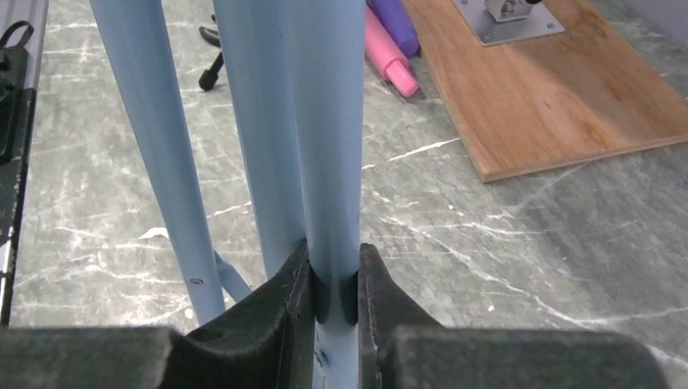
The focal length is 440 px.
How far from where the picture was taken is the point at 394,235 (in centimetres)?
36.5

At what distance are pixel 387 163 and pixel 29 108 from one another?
1.306ft

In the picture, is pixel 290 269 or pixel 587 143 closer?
pixel 290 269

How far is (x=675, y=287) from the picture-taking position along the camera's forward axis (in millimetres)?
321

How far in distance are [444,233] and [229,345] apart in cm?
31.3

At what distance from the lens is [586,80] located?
1.456ft

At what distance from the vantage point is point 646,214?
1.181 feet

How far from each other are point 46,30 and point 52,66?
90 mm

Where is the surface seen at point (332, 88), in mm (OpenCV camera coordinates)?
(-2, -20, 82)

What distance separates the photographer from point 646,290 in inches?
12.65

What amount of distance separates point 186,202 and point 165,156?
0.02 meters

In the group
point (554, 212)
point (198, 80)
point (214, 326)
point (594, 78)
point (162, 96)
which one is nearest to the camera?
point (214, 326)

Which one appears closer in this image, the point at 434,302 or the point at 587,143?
the point at 434,302

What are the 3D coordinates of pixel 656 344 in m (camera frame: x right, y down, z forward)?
(0.217, 0.104, 0.297)

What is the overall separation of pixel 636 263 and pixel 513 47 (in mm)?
265

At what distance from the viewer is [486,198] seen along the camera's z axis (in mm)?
381

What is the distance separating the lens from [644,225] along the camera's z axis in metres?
0.35

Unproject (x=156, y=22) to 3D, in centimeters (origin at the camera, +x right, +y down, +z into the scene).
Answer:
(-4.0, -3.7, 9.6)

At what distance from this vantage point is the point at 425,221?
372mm

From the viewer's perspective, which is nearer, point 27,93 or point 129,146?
point 129,146

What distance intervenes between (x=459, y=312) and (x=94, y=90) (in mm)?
462

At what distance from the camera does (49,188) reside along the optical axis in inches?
16.71

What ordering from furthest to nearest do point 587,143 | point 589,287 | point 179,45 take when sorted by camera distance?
point 179,45 > point 587,143 > point 589,287
